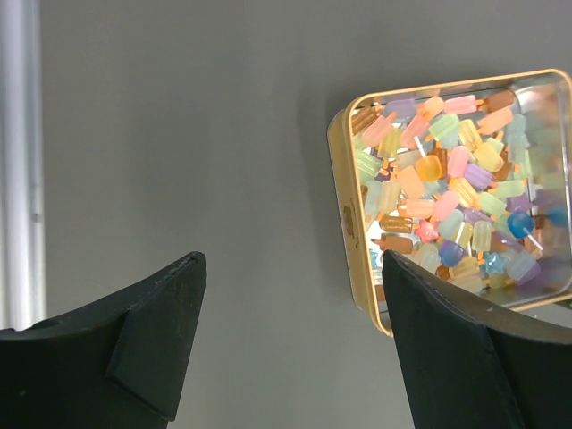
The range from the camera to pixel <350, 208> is 274 millimeters.
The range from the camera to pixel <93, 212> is 277 millimeters.
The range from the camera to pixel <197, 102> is 282 millimeters.
